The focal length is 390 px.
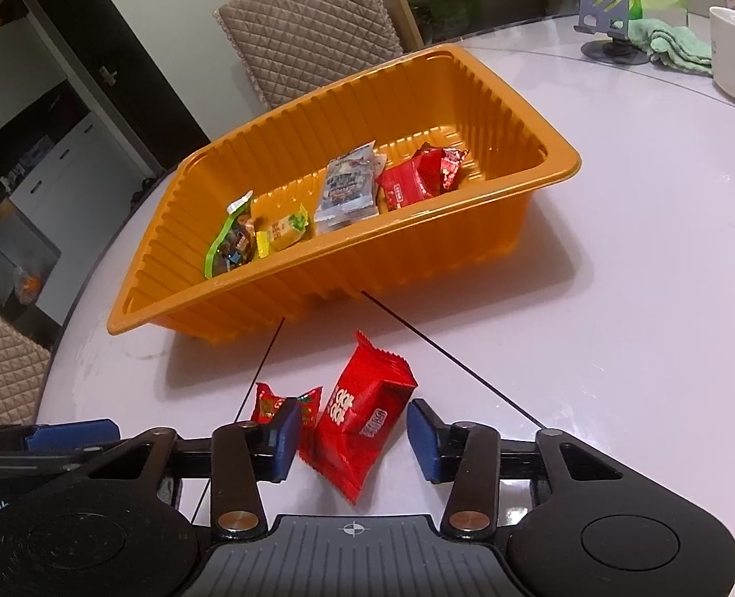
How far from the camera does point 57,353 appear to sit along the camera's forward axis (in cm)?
37.0

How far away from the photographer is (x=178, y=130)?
2618 millimetres

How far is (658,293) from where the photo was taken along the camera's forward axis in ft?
0.538

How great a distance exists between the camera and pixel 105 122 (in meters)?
2.311

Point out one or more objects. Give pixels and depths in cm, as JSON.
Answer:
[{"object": "red packet", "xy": [362, 423], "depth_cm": 15.7}]

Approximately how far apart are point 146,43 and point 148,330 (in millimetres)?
1250

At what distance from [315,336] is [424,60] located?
241 mm

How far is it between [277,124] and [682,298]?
32.8cm

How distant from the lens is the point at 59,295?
5.485ft

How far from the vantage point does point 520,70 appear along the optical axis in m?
0.354

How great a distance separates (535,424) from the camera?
155 mm

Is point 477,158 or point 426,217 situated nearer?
point 426,217

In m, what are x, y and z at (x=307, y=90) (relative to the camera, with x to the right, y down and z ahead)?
(-0.166, -0.597, 1.010)

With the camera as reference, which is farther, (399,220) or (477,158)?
(477,158)

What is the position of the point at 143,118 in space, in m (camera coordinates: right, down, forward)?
(-1.737, -1.432, 2.494)

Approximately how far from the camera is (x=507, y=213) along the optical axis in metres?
0.183

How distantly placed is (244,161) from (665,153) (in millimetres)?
356

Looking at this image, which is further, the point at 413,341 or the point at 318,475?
the point at 413,341
